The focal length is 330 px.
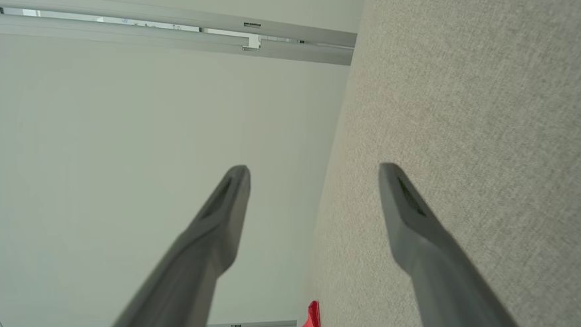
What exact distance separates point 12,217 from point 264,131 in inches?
27.36

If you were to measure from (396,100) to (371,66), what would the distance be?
2.99 inches

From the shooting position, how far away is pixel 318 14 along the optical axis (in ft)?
2.254

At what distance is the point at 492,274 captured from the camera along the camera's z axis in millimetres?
156

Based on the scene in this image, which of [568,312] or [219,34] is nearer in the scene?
[568,312]

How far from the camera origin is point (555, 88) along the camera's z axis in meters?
0.126

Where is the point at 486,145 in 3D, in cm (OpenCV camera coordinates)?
(9.9, -0.9, 16.2)

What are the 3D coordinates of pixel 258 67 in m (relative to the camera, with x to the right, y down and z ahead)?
(-0.071, -0.217, 0.732)

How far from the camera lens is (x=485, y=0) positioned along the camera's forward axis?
163mm

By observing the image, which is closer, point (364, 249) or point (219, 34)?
point (364, 249)

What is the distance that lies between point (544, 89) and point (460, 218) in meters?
0.079

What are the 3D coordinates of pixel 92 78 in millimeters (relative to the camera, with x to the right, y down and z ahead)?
(-429, -185, 706)

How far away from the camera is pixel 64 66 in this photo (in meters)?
0.686

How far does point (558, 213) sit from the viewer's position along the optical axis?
125 mm

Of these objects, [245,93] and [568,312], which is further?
[245,93]

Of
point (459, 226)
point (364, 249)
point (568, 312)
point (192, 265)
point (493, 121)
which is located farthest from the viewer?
point (364, 249)

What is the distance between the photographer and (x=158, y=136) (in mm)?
793

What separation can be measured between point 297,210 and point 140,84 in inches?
20.75

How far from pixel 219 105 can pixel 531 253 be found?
0.710 metres

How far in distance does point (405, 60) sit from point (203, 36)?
0.553 metres

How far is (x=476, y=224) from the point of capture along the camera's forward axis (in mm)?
166

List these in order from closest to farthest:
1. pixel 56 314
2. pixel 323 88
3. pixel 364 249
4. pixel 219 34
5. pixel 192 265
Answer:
1. pixel 192 265
2. pixel 364 249
3. pixel 219 34
4. pixel 323 88
5. pixel 56 314

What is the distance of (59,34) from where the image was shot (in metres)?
0.650
